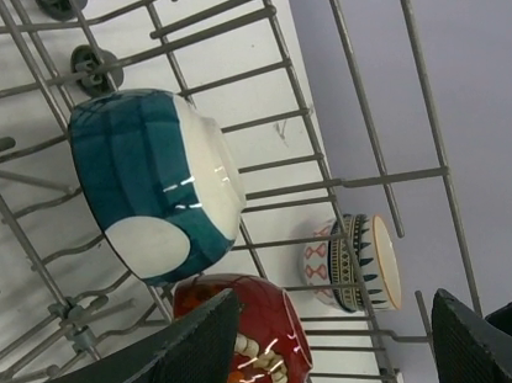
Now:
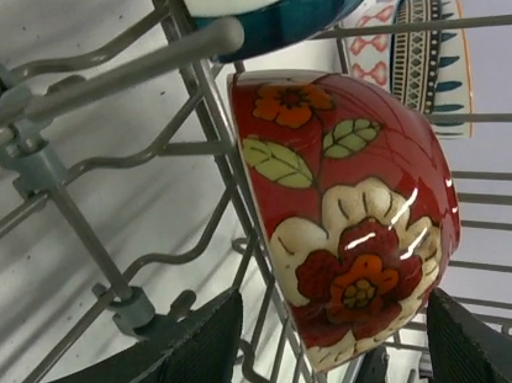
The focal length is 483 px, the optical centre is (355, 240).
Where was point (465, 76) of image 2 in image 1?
[378, 270]
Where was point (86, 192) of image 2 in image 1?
hidden
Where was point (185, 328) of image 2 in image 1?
on the gripper
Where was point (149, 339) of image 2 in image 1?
on the gripper
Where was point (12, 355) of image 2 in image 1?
out of view
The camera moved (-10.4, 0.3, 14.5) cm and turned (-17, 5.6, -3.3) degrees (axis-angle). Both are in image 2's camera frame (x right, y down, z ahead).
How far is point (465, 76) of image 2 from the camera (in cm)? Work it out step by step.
Match in image 1: (378, 270)
Lens distortion: small
Without the rotation = (378, 270) rotated by (17, -5.6, 3.3) degrees = (333, 124)
Disparity in x = 333 − 465 = -132 px
Pixels from centre = 333 − 355 = -22 px
Depth = (focal length × move right − pixels from centre × move ahead) / disparity = (483 × (-10.4) − (-22) × 14.5) / (-132) = (-5023.2 − (-319)) / (-132) = -4704.2 / (-132) = 35.6 cm
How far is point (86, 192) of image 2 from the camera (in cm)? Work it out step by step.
Match in image 1: hidden, so can't triangulate
Depth ≈ 17.3 cm
